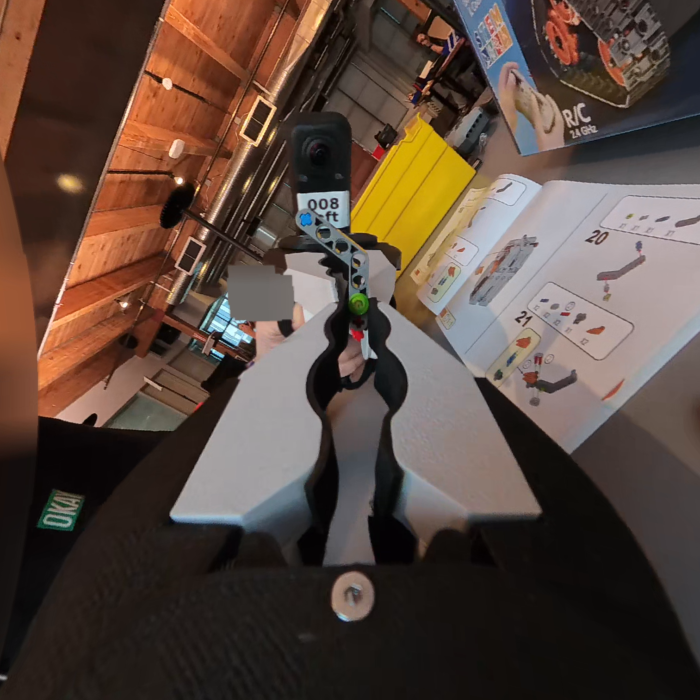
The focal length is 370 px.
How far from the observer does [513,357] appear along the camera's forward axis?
0.642 ft

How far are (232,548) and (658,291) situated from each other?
165 millimetres

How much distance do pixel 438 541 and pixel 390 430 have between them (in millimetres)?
25

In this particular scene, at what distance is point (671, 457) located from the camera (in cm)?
10.7

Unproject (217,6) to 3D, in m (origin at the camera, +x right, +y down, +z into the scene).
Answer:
(-1.658, -4.318, 4.551)

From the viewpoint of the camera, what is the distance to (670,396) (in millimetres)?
116

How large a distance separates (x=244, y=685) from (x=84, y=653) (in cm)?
2.3

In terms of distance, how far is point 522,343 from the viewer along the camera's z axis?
0.195 m

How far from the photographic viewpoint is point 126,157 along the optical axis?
471.8 centimetres

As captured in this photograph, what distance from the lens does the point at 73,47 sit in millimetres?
2523

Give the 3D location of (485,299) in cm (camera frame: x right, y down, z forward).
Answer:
(9.0, -3.5, 24.6)

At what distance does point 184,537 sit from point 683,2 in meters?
0.208

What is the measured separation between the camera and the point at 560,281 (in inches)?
7.58

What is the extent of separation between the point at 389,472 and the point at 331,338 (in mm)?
49

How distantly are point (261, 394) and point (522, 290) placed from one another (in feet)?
0.602

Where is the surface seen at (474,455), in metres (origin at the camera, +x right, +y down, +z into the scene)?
(0.025, 0.021, 0.075)

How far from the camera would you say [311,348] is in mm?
107

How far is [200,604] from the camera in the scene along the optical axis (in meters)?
0.051
